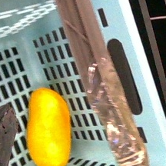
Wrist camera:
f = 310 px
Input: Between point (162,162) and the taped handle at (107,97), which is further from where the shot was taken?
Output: Looks like point (162,162).
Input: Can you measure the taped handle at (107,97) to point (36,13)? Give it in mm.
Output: Close to 248 mm.
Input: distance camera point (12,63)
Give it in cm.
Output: I'd say 48.8 cm.
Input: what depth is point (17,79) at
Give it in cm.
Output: 49.3 cm.
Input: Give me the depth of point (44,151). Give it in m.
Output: I'd say 0.458 m.
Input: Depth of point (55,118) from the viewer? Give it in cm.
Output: Maybe 46.8 cm.
